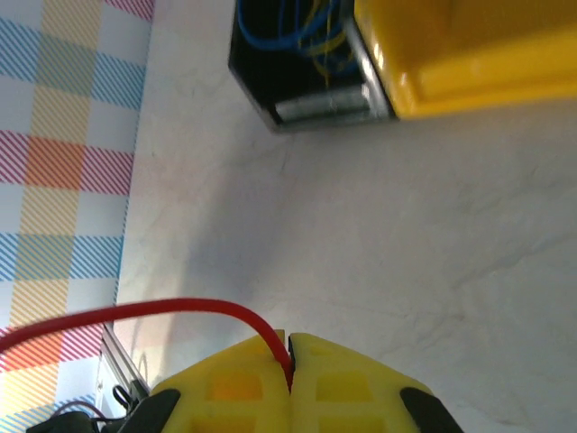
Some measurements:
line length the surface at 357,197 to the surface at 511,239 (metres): 0.106
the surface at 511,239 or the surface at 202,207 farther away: surface at 202,207
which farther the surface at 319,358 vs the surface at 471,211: surface at 471,211
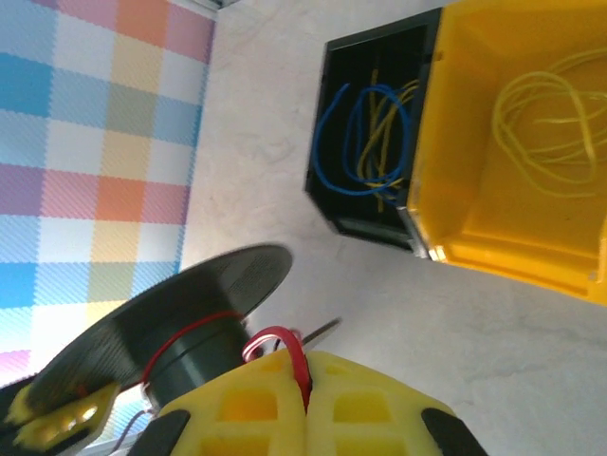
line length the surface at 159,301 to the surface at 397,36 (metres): 0.258
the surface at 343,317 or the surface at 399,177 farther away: surface at 343,317
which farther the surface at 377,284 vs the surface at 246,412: surface at 377,284
